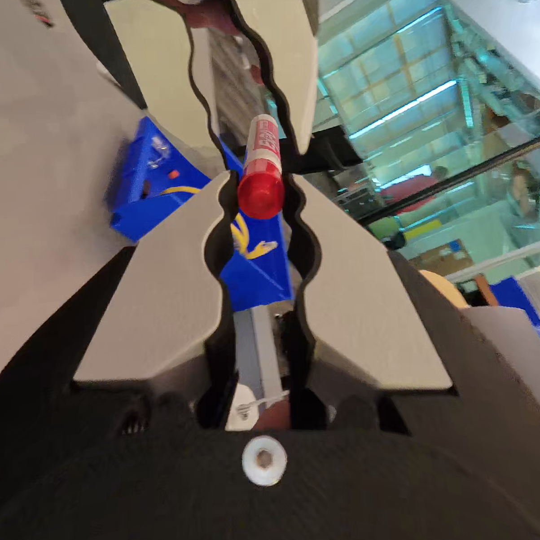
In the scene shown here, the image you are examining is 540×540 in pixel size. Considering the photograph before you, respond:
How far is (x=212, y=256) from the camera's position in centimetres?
9.6

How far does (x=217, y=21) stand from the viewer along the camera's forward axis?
161 mm

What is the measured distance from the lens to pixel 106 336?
0.073 metres

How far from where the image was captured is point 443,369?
71 mm

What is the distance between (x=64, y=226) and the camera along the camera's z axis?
1.217 feet

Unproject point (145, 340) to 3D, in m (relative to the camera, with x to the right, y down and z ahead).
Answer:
(-0.024, 0.013, 0.073)

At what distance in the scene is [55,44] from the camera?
446 millimetres

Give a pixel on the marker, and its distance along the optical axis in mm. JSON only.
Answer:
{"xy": [262, 173], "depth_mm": 126}

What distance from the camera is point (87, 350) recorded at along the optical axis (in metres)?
0.071

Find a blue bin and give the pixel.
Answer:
(153, 187)

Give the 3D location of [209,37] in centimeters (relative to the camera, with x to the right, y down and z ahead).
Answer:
(-69.7, -269.4, 374.4)

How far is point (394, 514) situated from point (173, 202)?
1.229 ft

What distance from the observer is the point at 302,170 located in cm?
154.8

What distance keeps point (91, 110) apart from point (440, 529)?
562mm

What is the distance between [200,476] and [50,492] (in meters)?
0.019
